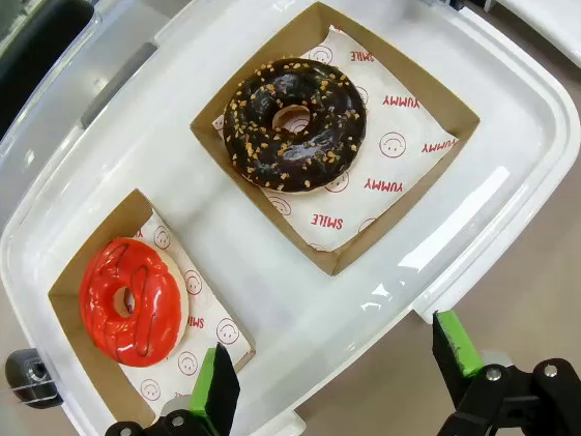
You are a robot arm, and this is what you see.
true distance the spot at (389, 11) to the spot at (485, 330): 23.2 cm
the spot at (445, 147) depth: 22.1 cm
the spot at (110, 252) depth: 24.2 cm
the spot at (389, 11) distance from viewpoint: 23.8 cm
